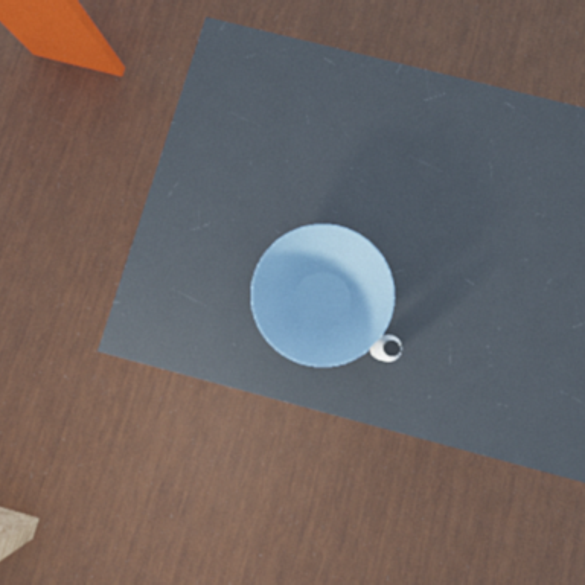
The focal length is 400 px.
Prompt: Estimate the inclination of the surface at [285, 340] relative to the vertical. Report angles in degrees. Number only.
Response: 27

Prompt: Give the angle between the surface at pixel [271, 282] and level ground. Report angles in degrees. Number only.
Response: 60

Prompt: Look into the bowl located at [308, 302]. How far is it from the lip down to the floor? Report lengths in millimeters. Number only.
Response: 114

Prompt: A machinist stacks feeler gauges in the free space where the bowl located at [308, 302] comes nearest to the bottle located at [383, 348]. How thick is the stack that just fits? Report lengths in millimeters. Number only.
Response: 12

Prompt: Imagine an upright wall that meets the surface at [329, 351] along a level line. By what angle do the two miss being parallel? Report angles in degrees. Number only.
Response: 29

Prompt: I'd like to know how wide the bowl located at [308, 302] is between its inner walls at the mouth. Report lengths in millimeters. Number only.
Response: 240

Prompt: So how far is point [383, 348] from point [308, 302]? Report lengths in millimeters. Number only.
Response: 191

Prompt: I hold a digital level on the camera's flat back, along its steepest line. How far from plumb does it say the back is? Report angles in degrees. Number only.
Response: 82

